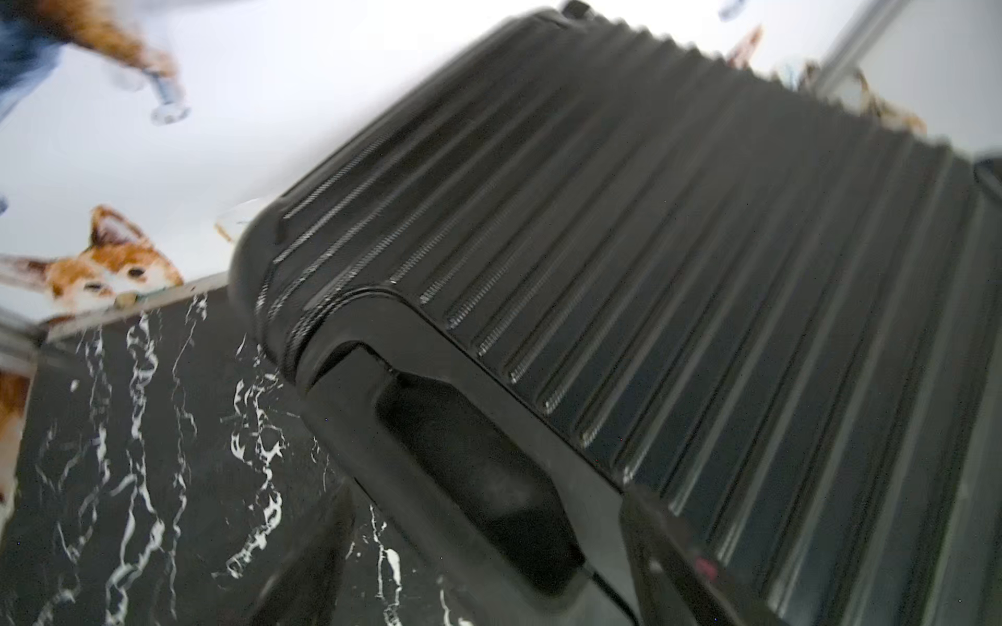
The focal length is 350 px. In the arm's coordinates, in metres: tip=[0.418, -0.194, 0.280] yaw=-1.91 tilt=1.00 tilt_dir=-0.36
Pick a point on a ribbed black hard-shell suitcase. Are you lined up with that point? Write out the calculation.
Ribbed black hard-shell suitcase: pixel (621, 270)
Going straight down, the gripper lands at: (491, 509)
Gap right in the image ≈ 0.063 m
Gap up in the image ≈ 0.093 m
Image right, in the arm's axes = (cos(yaw), sin(yaw)) = (cos(-1.91), sin(-1.91)) = (-0.333, -0.943)
Image up, in the arm's axes = (-sin(yaw), cos(yaw)) = (0.943, -0.333)
Move = gap right * image right + gap up * image up = 0.063 * (-0.333, -0.943) + 0.093 * (0.943, -0.333) = (0.067, -0.090) m
Target = tip + move = (0.418, -0.194) + (0.067, -0.090) = (0.485, -0.284) m
Distance to move = sqrt(0.067^2 + (-0.090)^2) = 0.112 m
Lined up (within 0.02 m)? 0.112 >= 0.02, so no
